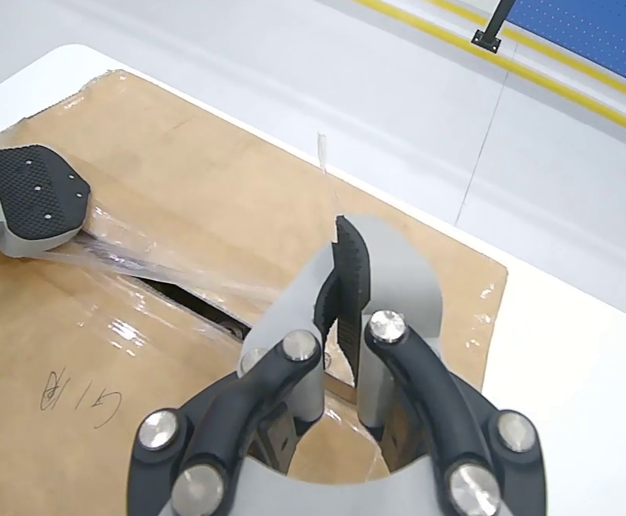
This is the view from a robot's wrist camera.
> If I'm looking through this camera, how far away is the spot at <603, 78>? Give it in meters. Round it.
1.6
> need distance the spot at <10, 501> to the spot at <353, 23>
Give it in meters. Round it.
1.9
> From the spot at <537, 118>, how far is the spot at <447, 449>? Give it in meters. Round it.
1.8
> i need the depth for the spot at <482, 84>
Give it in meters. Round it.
1.5
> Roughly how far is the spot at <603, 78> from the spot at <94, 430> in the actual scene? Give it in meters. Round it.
2.3
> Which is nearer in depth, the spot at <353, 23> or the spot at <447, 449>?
spot at <447, 449>
